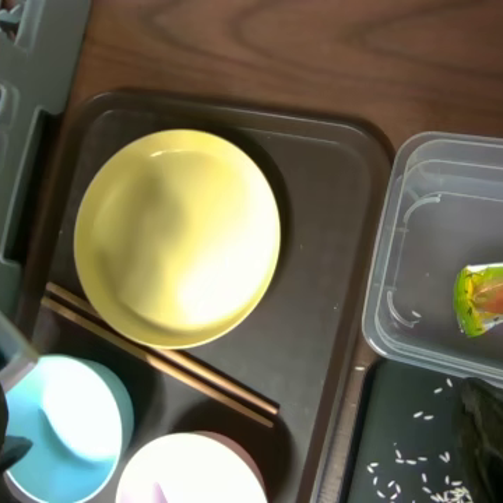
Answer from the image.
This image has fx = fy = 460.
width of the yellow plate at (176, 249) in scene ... 7.2 inches
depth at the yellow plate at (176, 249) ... 15.7 inches
